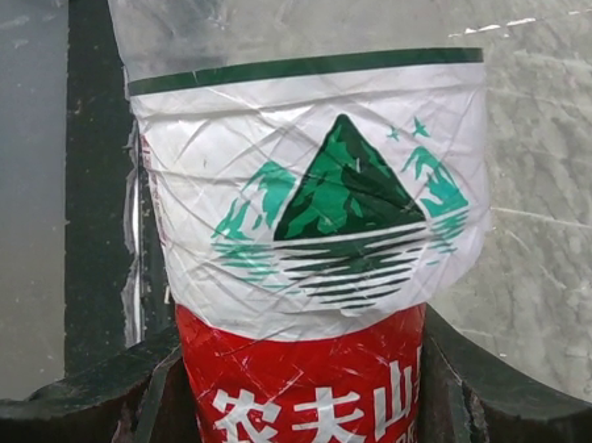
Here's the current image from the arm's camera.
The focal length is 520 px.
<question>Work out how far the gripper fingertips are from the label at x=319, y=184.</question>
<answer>84 mm</answer>
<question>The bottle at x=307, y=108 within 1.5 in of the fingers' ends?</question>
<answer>no</answer>
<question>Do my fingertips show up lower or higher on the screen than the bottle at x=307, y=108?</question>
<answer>lower</answer>
